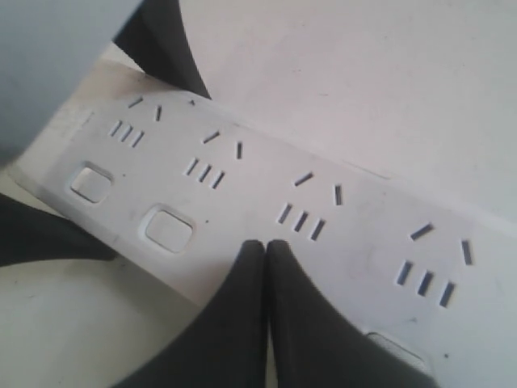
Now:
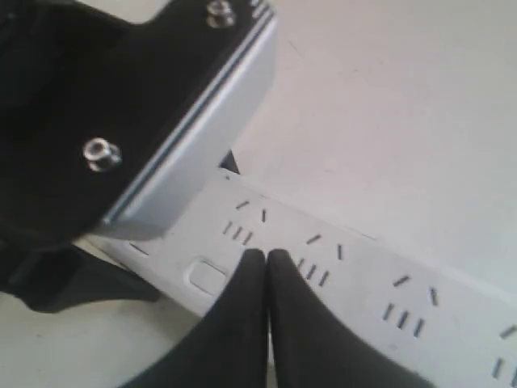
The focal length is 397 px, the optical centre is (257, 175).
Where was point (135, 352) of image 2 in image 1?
[88, 321]
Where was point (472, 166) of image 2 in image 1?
out of view
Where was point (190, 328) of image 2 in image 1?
[157, 291]
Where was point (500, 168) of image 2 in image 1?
out of view
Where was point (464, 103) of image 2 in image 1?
out of view
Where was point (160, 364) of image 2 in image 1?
on the gripper
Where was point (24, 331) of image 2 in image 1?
out of view
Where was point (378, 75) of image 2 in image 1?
out of view
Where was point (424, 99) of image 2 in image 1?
out of view
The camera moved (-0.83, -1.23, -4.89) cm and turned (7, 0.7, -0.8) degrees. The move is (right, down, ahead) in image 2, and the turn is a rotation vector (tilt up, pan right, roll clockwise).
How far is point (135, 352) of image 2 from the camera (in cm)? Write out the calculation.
Match in image 1: (88, 321)
Lens distortion: small
Corrected for the turn = (88, 321) rotated by (-7, -0.7, 0.8) degrees = (70, 377)
Disparity in x = 70 - 135 = -65 px
Pixels from centre = 70 - 257 = -187 px
Depth = (focal length * move right - pixels from centre * move ahead) / disparity = (397 * (-0.83) - (-187) * (-4.89)) / (-65) = (-329.51 - 914.43) / (-65) = -1243.94 / (-65) = 19.1 cm
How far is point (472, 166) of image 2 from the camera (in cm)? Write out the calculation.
Match in image 1: out of view, so can't triangulate
Depth by eye ≈ 22.1 cm
